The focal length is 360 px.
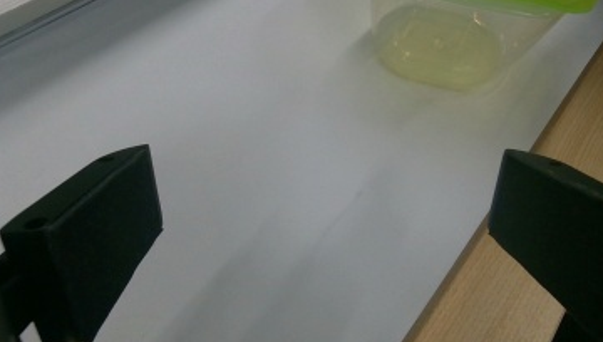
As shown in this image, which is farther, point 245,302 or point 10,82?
point 10,82

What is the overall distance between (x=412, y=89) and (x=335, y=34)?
0.183ft

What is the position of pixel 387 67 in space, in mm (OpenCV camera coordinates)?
(46, -55, 194)

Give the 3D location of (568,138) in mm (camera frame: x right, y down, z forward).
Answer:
(131, -16, 178)

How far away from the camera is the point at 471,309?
0.142 meters

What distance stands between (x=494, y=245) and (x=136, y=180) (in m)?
0.141

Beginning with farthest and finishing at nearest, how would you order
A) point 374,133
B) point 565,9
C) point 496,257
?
point 374,133
point 496,257
point 565,9

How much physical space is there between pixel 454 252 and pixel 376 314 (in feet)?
0.134

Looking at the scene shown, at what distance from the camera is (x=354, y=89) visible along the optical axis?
0.185 m

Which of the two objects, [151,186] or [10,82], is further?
[10,82]

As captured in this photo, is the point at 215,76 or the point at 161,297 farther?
the point at 215,76

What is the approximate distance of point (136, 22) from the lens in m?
0.205

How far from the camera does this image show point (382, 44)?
0.204 metres

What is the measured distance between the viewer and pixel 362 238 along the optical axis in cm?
14.3

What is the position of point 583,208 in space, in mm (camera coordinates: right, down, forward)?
(53, 7, 68)

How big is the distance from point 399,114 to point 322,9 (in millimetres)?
88

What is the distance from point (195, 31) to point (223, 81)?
0.142 feet

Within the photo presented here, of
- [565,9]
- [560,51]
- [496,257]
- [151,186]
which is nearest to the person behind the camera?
[151,186]

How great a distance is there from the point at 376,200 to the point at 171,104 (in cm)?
10.6

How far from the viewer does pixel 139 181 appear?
0.295 ft

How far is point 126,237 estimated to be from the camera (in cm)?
8.4

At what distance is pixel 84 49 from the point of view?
0.629 ft

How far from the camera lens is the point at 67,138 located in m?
0.162
